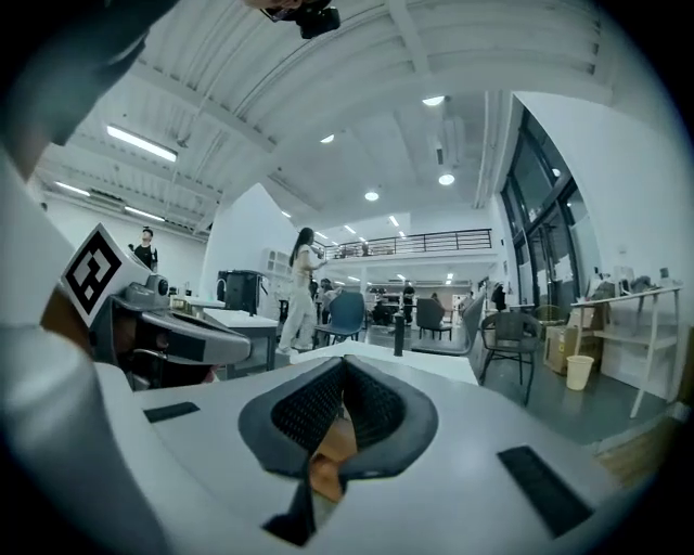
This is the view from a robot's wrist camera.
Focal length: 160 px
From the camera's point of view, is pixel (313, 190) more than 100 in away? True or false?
true
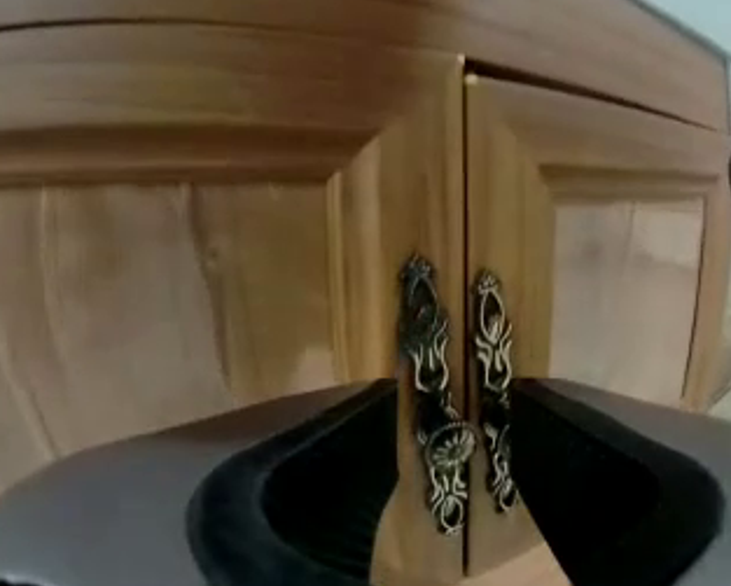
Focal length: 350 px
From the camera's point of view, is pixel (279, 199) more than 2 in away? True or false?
true
